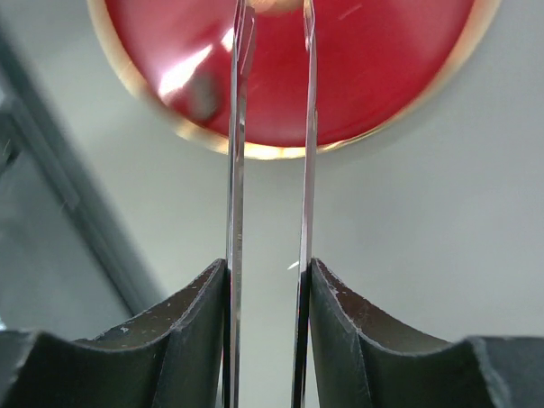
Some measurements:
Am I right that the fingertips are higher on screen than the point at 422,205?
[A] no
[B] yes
A
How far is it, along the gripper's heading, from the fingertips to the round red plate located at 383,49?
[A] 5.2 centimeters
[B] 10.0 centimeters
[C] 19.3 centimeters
C
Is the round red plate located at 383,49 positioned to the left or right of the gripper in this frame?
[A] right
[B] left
A
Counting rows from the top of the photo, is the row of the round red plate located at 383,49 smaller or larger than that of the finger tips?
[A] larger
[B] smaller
B
